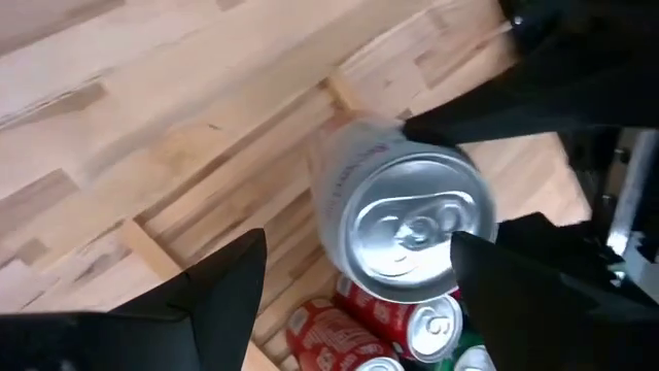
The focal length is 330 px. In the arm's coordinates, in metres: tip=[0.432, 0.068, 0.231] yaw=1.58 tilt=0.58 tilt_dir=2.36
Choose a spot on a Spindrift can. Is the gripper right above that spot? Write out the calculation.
Spindrift can: pixel (402, 194)
Where the gripper would land: (363, 240)
Error right in the image ≈ 0.011 m
Error up in the image ≈ 0.015 m
Image right, in the arm's axes = (cos(yaw), sin(yaw)) = (cos(1.58), sin(1.58)) = (-0.009, 1.000)
Image up, in the arm's axes = (-sin(yaw), cos(yaw)) = (-1.000, -0.009)
Move = error right × image right + error up × image up = 0.011 × (-0.009, 1.000) + 0.015 × (-1.000, -0.009) = (-0.015, 0.011) m
New position = tip + move = (0.432, 0.068) + (-0.015, 0.011) = (0.417, 0.079) m
Distance to move = √((-0.015)² + 0.011²) = 0.019 m
Lined up (within 0.02 m)? 0.019 < 0.02, so yes
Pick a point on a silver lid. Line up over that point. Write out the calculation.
Silver lid: pixel (436, 319)
Where the gripper would land: (363, 240)
Error right in the image ≈ 0.122 m
Error up in the image ≈ -0.079 m
Image right, in the arm's axes = (cos(yaw), sin(yaw)) = (cos(1.58), sin(1.58)) = (-0.009, 1.000)
Image up, in the arm's axes = (-sin(yaw), cos(yaw)) = (-1.000, -0.009)
Move = error right × image right + error up × image up = 0.122 × (-0.009, 1.000) + (-0.079) × (-1.000, -0.009) = (0.078, 0.123) m
New position = tip + move = (0.432, 0.068) + (0.078, 0.123) = (0.510, 0.191) m
Distance to move = √(0.078² + 0.123²) = 0.146 m
Lined up before the move (within 0.02 m)? 0.146 ≥ 0.02, so no
